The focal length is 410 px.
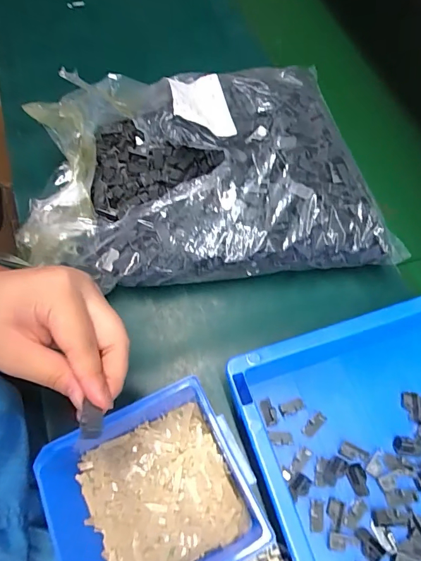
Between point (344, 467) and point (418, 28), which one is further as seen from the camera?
point (418, 28)

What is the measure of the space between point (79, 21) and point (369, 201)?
482 millimetres

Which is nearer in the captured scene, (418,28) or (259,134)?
(259,134)

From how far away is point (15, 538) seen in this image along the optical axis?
260mm

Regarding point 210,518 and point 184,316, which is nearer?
point 210,518

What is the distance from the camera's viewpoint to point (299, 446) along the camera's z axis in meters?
0.321

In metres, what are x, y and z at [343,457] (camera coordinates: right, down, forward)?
(0.103, 0.138, 0.313)

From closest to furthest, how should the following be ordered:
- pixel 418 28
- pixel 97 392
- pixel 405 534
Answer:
pixel 97 392 < pixel 405 534 < pixel 418 28

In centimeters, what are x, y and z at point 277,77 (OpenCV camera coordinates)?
(6.9, -20.9, 42.1)

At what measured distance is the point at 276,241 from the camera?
1.202ft

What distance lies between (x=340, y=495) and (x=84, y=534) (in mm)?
190

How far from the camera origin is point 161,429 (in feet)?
1.080

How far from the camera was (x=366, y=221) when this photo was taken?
369 millimetres

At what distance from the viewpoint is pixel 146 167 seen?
42.1 centimetres

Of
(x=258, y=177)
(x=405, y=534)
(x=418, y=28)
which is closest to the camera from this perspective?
(x=405, y=534)

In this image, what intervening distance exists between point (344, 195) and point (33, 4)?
545mm

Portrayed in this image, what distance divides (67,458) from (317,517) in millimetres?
192

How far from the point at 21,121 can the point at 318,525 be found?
54.2cm

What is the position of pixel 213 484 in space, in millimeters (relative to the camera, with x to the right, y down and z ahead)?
(3, 159, 314)

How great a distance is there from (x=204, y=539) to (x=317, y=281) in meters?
0.246

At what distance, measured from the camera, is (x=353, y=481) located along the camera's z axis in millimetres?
306

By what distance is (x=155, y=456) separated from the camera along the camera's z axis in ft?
1.050

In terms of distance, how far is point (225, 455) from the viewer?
1.053 ft
